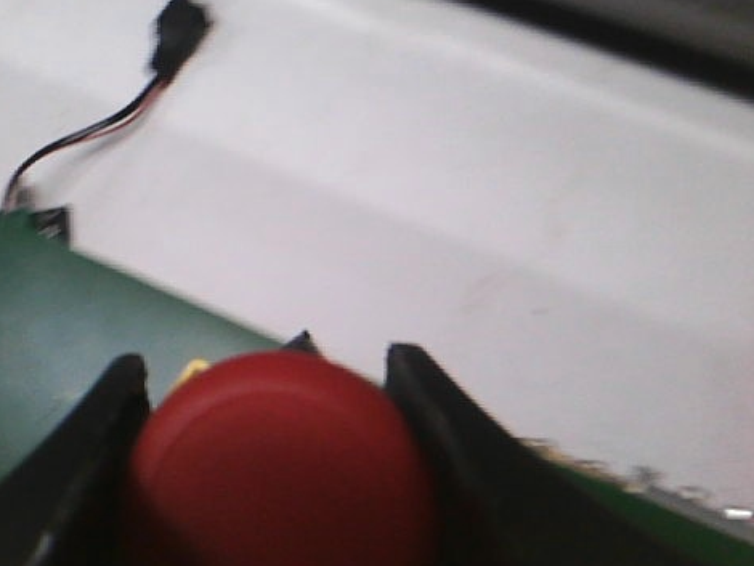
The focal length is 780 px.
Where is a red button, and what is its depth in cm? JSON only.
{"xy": [283, 480], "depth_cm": 8.6}
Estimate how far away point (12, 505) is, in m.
0.076
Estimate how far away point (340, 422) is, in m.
0.088
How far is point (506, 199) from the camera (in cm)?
32.8
